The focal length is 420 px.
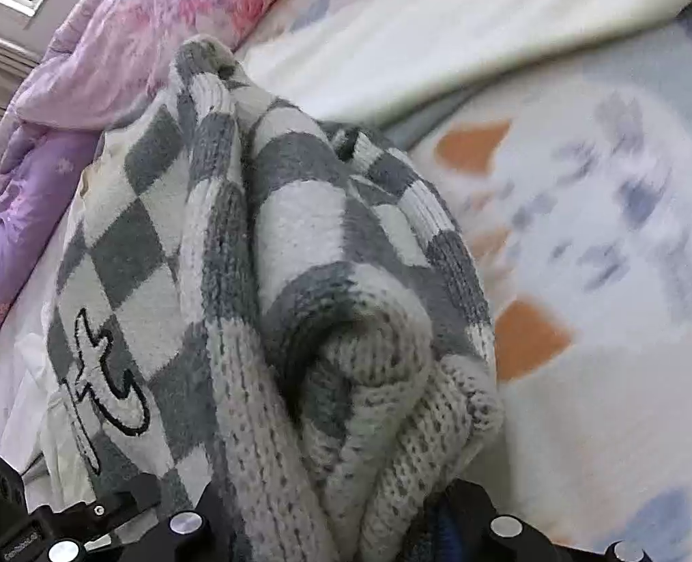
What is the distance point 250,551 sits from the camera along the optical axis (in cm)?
6.6

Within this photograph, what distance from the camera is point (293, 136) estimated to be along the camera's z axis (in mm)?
118

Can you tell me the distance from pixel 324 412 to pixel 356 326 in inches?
0.74

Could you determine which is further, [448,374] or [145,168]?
[145,168]

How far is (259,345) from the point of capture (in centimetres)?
8.2

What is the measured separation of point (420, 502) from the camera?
7.8 cm

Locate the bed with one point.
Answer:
[684,320]

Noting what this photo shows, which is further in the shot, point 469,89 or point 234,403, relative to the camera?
point 469,89

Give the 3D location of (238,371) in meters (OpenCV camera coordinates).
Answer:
(-0.021, 0.017, 0.079)

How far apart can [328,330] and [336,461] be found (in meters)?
0.026

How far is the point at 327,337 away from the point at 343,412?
0.049ft

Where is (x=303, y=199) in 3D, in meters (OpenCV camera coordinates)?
(-0.010, -0.020, 0.099)

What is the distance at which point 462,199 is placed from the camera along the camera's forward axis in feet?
0.777

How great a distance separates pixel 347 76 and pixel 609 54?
0.697 feet

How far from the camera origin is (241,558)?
0.219 feet

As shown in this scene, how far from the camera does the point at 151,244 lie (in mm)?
146

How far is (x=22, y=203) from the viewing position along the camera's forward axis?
733 millimetres

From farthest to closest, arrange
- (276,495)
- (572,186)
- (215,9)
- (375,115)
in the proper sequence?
(215,9) > (375,115) > (572,186) > (276,495)
